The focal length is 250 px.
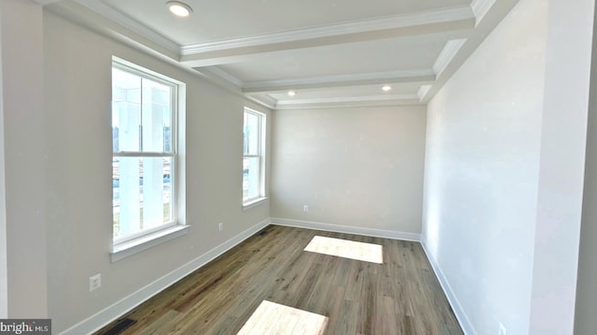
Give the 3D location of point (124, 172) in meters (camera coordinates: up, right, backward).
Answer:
(-0.05, -1.56, -2.23)

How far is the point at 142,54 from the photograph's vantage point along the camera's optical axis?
7.35 ft

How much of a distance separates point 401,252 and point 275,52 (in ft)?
10.9

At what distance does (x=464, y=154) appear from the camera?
2207mm

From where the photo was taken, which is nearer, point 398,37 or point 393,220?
point 398,37

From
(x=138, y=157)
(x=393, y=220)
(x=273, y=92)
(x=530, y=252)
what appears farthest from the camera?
(x=393, y=220)

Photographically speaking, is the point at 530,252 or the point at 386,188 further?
the point at 386,188

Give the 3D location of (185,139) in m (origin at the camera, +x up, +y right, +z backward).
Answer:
(0.31, -1.27, -2.78)

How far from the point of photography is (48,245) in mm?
1637

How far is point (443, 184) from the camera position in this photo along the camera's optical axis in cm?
287

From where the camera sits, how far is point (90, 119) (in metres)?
1.88

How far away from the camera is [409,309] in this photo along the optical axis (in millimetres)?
2361

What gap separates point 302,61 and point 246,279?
2.53 meters

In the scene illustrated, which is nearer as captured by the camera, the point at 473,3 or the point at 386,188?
the point at 473,3

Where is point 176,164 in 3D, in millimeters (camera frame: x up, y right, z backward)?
(38, -1370, -2790)

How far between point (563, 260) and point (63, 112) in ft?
8.42

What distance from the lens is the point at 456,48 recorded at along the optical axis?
208 cm

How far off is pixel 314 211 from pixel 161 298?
9.76 ft

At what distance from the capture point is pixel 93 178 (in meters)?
1.92

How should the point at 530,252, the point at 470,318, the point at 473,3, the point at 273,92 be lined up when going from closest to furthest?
the point at 530,252 < the point at 473,3 < the point at 470,318 < the point at 273,92

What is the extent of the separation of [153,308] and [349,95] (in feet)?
12.5

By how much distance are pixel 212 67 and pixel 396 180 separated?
339 cm

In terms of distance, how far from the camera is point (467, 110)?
218 cm
